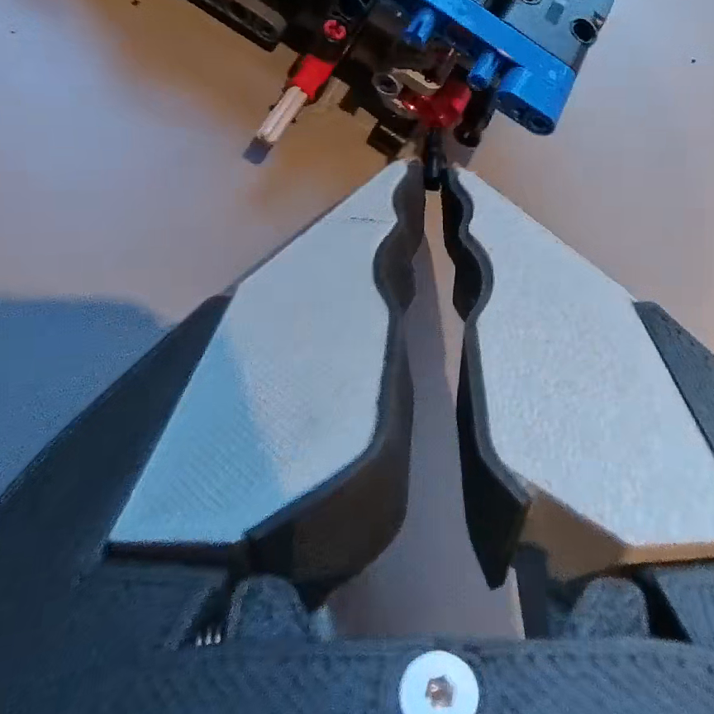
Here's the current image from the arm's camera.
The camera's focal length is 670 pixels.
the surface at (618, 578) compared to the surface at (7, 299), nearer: the surface at (618, 578)
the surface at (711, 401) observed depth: 78 mm
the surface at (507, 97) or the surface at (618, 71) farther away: the surface at (618, 71)
